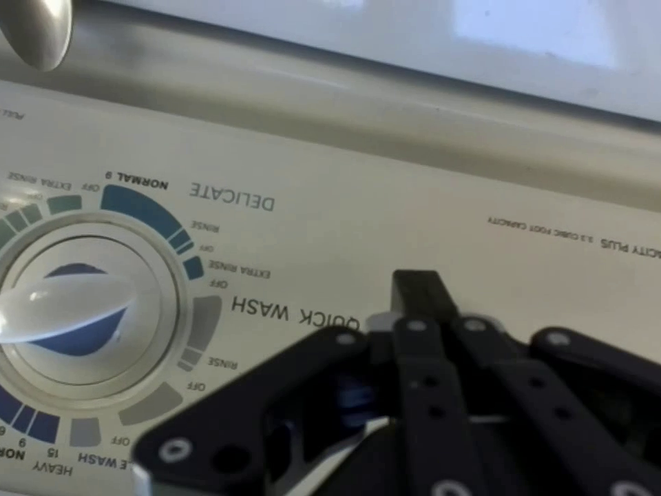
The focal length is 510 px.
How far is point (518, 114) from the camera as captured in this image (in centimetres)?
21.7

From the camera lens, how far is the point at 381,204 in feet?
0.647

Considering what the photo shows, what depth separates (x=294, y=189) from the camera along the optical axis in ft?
0.640

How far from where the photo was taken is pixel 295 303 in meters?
0.185

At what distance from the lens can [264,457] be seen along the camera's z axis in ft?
0.288

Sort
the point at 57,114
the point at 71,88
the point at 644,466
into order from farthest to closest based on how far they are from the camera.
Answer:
the point at 71,88
the point at 57,114
the point at 644,466

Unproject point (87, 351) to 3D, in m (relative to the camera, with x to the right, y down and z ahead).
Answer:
(-0.082, 0.035, 0.168)

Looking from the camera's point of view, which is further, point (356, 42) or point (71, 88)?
point (71, 88)

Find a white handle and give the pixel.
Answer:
(49, 311)

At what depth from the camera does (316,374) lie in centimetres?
10.6

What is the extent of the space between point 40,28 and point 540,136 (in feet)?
0.676

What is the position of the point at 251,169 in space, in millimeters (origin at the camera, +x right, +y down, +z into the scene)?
(-31, -31, 196)

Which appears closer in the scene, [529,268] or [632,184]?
[529,268]

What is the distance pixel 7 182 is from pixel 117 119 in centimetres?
4.6

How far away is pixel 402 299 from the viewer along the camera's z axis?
149mm

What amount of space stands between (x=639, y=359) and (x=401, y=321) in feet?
0.176

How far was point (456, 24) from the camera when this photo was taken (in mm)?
189

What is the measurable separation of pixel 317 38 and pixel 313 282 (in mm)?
96
